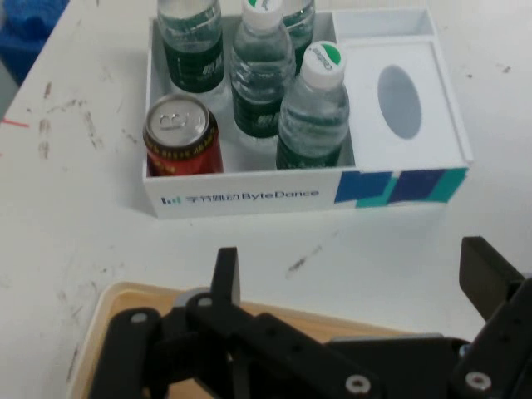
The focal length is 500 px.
### For a robot that picked up the bottle at pixel [312, 107], which way would it carry it to reach the can at pixel [179, 141], left or right in the frame?
Left.

### Quick one: the bottle at pixel [312, 107] wider than 0.11 meters? Yes or no?
No.

